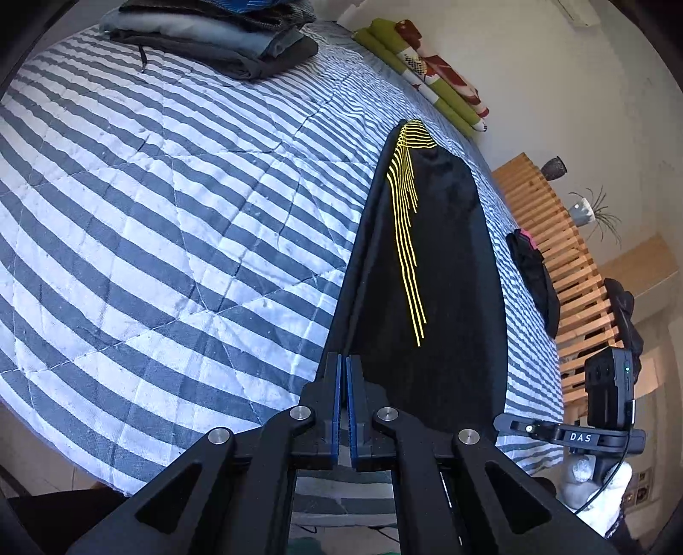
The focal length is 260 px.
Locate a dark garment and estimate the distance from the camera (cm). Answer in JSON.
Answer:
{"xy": [534, 273], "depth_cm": 57.4}

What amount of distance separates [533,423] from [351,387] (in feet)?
0.736

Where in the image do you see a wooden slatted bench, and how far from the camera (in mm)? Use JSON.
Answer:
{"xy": [568, 273], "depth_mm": 762}

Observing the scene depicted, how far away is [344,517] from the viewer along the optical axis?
10.1 centimetres

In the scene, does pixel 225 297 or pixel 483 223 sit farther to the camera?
pixel 483 223

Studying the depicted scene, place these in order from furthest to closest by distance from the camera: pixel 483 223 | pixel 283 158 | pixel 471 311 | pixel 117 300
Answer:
pixel 483 223, pixel 471 311, pixel 283 158, pixel 117 300

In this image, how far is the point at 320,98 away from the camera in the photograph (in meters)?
0.271

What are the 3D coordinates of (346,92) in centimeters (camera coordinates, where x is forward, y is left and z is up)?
(34.7, -0.5, 33.1)

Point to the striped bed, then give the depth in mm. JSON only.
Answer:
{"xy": [171, 214], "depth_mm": 117}

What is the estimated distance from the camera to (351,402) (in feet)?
0.281

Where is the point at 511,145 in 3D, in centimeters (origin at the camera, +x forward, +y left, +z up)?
(152.1, -132.1, 114.1)

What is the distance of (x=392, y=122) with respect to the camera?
40.4 cm

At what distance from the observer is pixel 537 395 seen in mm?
380

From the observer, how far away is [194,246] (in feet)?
0.396

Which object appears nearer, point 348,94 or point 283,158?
point 283,158

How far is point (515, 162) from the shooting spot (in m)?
1.229

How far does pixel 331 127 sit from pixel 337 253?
17.3 cm

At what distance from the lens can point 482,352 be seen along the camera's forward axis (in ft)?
0.835

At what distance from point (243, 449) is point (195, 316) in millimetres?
71

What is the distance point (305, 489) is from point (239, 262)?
0.403 ft
